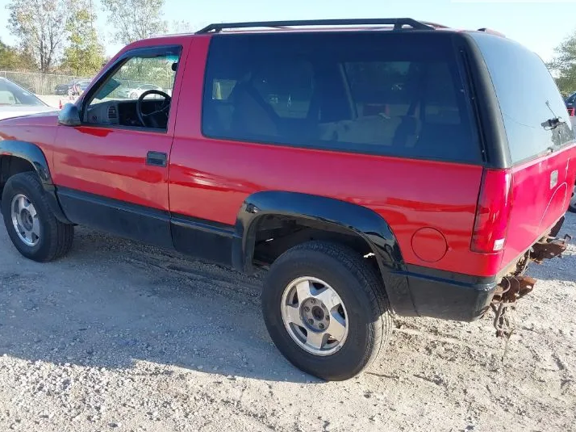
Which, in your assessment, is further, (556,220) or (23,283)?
(23,283)

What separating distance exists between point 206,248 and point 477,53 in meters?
2.07

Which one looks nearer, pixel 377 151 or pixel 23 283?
pixel 377 151

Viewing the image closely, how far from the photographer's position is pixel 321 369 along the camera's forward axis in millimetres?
3112

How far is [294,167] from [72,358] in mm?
1844

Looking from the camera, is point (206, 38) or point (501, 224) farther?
point (206, 38)

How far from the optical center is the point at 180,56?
3.66m

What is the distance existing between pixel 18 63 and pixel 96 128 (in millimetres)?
48975

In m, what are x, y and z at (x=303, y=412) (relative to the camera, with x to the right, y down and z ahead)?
(0.09, 1.07, 2.84)

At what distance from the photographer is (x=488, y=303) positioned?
2.65m

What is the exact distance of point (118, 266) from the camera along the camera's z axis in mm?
4842

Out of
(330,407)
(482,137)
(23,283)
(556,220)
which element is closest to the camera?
(482,137)

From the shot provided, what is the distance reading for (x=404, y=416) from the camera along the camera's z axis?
9.23 ft

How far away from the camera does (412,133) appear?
2.65 m

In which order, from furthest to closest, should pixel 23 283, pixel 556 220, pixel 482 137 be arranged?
pixel 23 283 → pixel 556 220 → pixel 482 137

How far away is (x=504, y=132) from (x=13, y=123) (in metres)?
4.29

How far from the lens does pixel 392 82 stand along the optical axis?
2742 mm

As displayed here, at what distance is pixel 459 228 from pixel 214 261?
1.73 meters

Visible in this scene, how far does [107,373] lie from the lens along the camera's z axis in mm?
3139

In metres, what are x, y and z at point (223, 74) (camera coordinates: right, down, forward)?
(-0.43, -0.93, 3.43)

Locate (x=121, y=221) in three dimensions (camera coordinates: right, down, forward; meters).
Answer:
(-1.28, 0.04, 4.04)

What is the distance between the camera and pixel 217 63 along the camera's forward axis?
3.46 metres

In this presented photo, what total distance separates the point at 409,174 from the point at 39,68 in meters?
51.5
